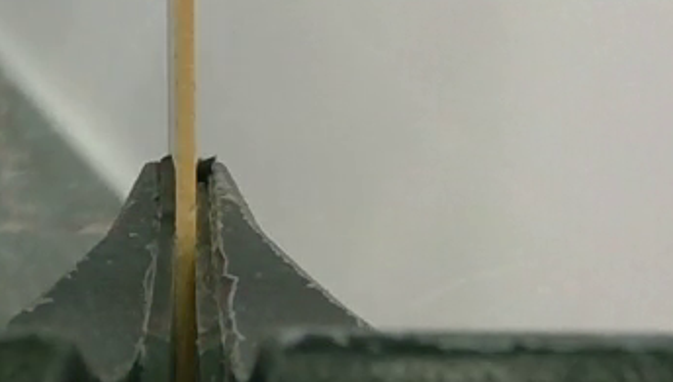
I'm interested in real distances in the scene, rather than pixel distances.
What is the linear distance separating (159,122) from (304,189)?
135 millimetres

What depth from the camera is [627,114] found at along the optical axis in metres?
0.563

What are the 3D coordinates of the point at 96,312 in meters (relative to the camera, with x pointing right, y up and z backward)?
(-0.023, -0.012, -0.081)

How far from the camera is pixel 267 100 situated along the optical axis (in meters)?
0.648

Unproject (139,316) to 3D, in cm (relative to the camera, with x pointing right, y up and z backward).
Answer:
(-1.9, -1.2, -8.2)

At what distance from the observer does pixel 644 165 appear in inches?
22.52

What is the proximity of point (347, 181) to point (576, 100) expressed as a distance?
0.174 metres

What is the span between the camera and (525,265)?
0.629 metres

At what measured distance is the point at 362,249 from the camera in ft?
2.198

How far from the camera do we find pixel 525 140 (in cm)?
59.2

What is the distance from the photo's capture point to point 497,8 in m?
0.562

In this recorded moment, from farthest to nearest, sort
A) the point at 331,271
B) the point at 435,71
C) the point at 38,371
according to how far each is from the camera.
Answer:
1. the point at 331,271
2. the point at 435,71
3. the point at 38,371

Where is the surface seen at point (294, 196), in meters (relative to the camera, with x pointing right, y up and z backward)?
(-0.035, -0.004, -0.673)

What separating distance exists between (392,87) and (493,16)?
0.285 ft

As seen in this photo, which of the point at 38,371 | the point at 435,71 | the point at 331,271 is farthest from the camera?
the point at 331,271

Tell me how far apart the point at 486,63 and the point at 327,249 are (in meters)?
0.197

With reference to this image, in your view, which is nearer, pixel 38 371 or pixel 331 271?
pixel 38 371

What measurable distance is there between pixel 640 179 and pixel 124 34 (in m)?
0.395

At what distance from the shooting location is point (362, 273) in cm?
67.8

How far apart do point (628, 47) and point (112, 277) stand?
0.507 m

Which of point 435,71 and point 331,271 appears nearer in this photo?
point 435,71

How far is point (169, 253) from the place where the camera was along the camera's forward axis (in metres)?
0.100
